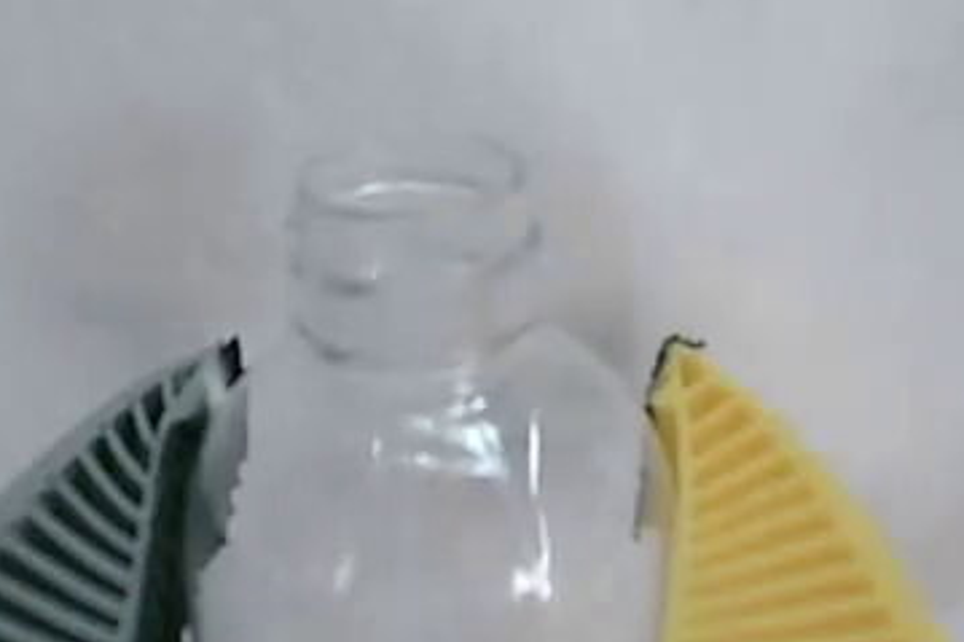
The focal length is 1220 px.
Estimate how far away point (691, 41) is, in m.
0.12
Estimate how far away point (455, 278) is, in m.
0.12
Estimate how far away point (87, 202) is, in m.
0.13
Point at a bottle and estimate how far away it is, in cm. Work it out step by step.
Location: (433, 584)
Edges: (237, 488), (659, 488)
Size in pixels = 659 - 237 = 422 px
Real size ≈ 3.8 cm
Depth = focal length × real size / size in pixels = 1220 × 3.8 / 422 = 11.0 cm
